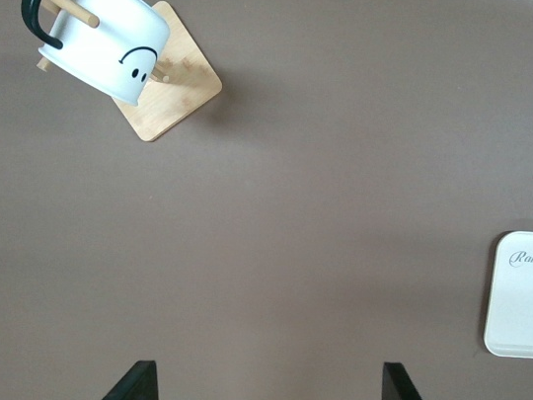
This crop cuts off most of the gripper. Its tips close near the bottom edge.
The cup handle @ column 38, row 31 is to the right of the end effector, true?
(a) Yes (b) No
(b) No
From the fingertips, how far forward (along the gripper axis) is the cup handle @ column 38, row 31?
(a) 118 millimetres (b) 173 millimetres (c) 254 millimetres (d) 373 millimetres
(b) 173 millimetres
